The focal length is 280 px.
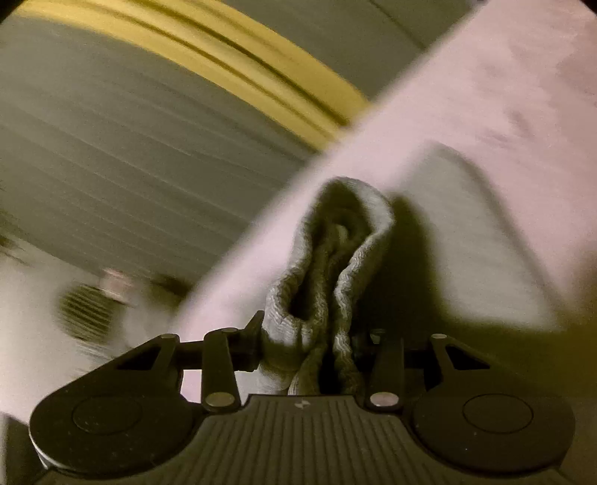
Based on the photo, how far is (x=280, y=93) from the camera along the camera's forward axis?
93.9cm

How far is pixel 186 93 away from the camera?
0.899m

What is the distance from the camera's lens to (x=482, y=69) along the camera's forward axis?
22.3 cm

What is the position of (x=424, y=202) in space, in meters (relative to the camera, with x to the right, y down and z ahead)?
(0.102, -0.044, 0.216)

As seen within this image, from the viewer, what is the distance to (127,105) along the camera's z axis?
888 millimetres

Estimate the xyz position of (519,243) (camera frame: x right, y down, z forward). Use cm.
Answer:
(16.1, -0.9, 16.2)

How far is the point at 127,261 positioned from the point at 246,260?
1.393m

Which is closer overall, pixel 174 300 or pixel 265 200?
pixel 265 200

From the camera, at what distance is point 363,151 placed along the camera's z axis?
38.9cm

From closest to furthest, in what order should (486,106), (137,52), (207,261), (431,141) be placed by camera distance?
1. (486,106)
2. (431,141)
3. (137,52)
4. (207,261)

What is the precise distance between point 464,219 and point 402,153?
15.5 centimetres

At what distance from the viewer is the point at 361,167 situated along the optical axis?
1.230 ft

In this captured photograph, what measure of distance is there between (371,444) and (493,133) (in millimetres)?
274

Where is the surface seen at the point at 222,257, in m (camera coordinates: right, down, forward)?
(-0.449, 0.014, 1.561)

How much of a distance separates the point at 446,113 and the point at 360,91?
0.846 m

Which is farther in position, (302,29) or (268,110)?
(268,110)

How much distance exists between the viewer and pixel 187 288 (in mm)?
1752

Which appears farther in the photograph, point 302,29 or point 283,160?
point 283,160

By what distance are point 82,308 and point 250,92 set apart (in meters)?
1.827

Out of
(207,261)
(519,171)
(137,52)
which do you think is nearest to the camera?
(519,171)

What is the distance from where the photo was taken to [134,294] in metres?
1.614

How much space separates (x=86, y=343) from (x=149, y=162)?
133.5 centimetres

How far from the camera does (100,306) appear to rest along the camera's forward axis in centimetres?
165.1
